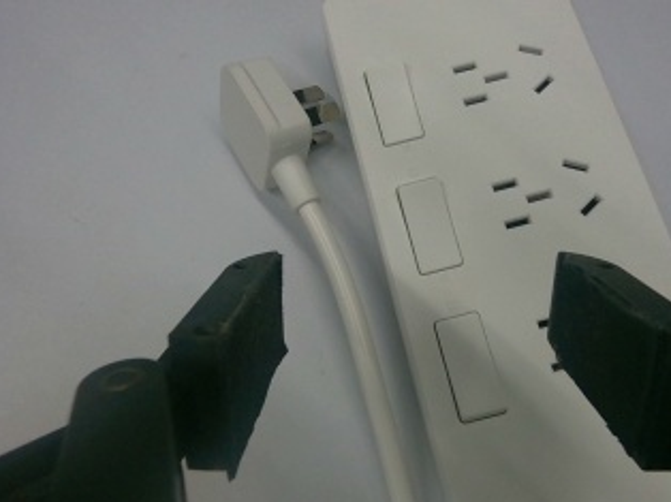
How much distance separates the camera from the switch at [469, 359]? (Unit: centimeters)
Roughly 13 centimeters.

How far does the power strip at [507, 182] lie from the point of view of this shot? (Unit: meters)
0.15 meters or so.

